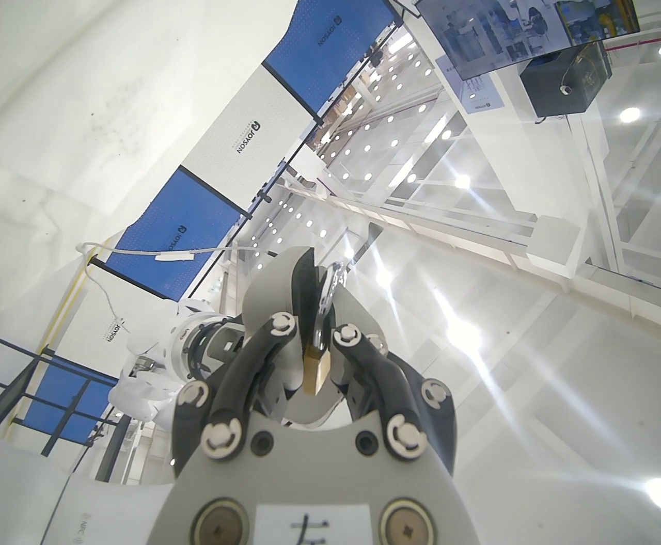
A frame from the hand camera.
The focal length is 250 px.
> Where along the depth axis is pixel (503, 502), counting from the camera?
Its depth is about 274.5 centimeters.
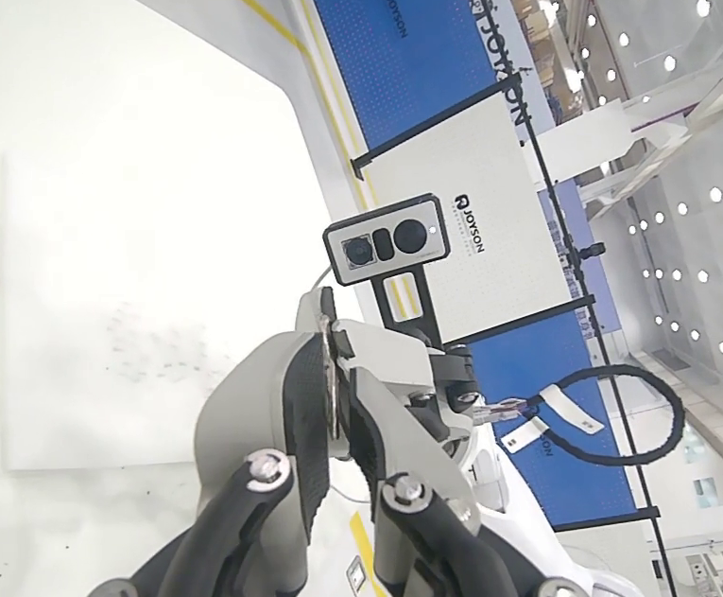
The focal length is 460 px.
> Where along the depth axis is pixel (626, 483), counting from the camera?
Its depth is about 280.6 centimeters.
